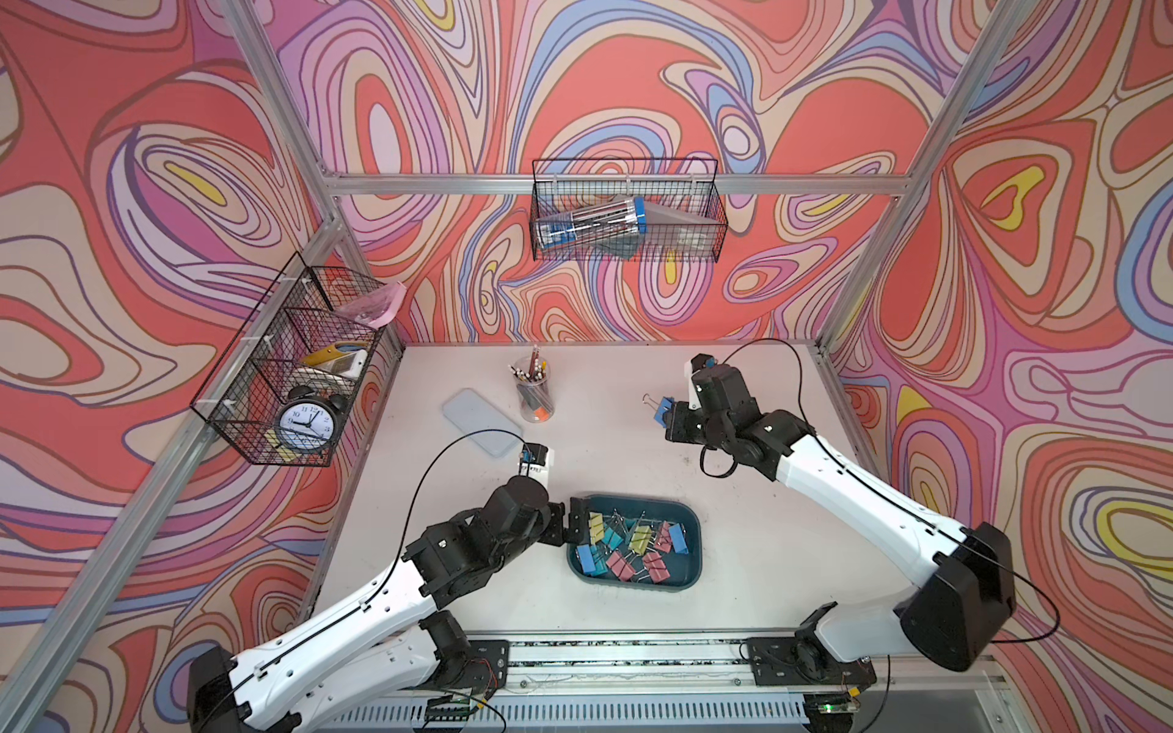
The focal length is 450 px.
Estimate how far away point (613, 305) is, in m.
1.179
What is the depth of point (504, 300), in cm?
115.9
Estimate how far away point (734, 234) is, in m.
1.034
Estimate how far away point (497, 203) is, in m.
0.966
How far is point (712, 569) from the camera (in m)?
0.861
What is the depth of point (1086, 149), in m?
0.600
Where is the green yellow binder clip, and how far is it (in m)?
(641, 536), 0.872 m
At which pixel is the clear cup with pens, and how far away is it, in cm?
(531, 377), 94.5 cm
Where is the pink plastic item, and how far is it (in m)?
(376, 308), 0.786 m
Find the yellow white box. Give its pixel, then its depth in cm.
(349, 359), 75.4 cm
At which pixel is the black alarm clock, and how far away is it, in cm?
(308, 424), 68.8 cm
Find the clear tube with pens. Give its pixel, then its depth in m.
(619, 220), 0.797 m
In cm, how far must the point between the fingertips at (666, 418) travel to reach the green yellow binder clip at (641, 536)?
24.2
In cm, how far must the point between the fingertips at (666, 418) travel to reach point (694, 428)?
13.1
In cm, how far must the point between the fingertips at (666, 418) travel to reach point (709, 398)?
20.7
